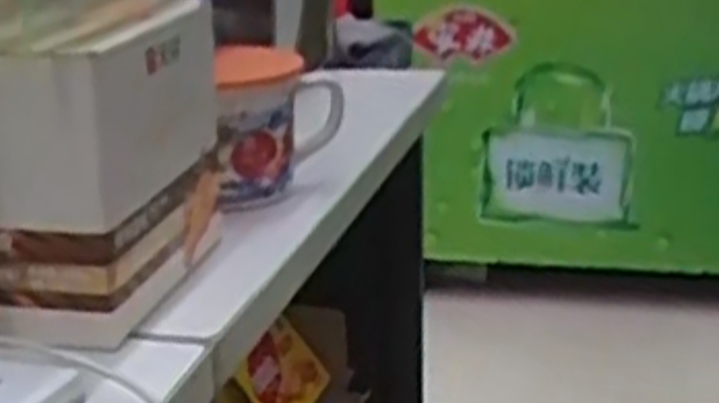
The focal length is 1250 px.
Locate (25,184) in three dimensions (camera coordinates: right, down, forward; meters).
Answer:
(-0.146, -0.007, 0.540)

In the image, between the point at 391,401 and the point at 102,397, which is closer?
the point at 102,397

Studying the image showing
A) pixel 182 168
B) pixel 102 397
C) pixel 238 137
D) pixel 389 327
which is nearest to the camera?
pixel 102 397

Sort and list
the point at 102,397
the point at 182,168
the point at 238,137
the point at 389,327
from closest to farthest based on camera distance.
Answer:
the point at 102,397 < the point at 182,168 < the point at 238,137 < the point at 389,327

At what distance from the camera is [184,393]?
536 mm

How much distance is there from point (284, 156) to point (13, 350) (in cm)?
29.5

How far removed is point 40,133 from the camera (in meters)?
0.528

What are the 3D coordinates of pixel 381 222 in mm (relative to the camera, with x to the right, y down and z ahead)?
(20, 19, 1156)

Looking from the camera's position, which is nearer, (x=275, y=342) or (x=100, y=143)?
(x=100, y=143)

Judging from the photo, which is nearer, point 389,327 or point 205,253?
point 205,253

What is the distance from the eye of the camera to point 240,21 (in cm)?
110.6

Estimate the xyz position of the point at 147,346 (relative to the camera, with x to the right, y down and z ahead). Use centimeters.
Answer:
(-9.9, 6.8, 57.8)

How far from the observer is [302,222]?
2.584 feet

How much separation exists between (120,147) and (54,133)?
0.033 m

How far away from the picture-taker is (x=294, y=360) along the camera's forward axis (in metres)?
1.285

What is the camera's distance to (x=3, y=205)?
0.547m

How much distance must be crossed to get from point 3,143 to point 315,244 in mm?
223

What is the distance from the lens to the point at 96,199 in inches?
21.14

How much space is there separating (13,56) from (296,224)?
1.008 feet

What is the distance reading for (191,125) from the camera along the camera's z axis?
66.0cm

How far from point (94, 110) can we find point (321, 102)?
0.288 metres

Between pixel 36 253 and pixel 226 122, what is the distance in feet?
0.708

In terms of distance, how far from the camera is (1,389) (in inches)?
20.07
